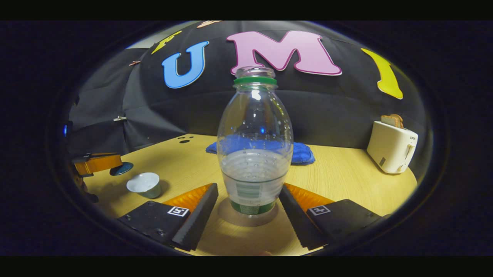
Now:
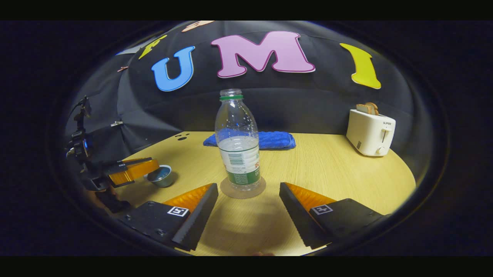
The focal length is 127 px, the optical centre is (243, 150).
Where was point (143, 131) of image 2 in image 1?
[146, 129]
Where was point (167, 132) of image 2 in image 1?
[170, 133]
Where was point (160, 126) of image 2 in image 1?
[164, 125]
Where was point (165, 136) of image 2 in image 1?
[167, 137]
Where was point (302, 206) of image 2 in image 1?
on the gripper
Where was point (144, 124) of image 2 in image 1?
[148, 121]
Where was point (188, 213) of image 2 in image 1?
on the gripper
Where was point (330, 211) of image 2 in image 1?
on the gripper
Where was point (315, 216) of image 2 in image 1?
on the gripper
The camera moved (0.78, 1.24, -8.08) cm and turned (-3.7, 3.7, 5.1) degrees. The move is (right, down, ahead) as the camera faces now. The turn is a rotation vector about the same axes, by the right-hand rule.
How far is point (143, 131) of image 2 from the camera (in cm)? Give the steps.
Match in image 1: (146, 129)
Lens distortion: too large to triangulate
Estimated depth ~ 63.6 cm
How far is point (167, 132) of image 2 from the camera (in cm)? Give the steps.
Match in image 1: (170, 133)
Lens distortion: too large to triangulate
Estimated depth ~ 69.3 cm
